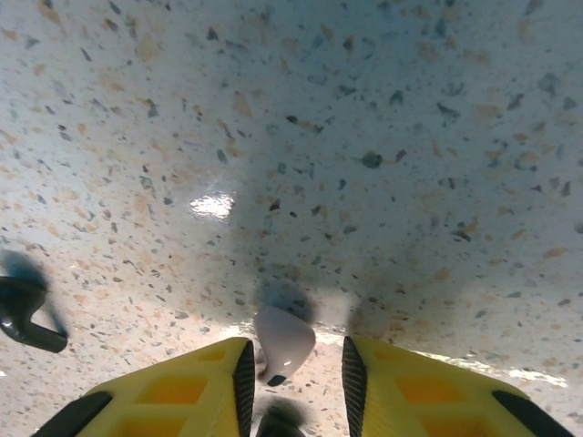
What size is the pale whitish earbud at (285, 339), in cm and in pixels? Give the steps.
Actual span ~ 1.5 cm
Edges: (281, 310), (290, 374)
Span in pixels = sqrt((290 - 281)**2 + (374 - 310)**2) = 65 px
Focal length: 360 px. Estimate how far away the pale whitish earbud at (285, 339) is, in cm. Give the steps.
Depth = focal length * actual span / span in pixels = 360 * 1.5 / 65 = 8.3 cm
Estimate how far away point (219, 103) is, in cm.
6.9
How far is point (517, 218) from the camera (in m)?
0.068
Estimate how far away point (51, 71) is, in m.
0.073
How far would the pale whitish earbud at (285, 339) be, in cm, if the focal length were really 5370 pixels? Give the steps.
Depth = focal length * actual span / span in pixels = 5370 * 1.5 / 65 = 123.9 cm
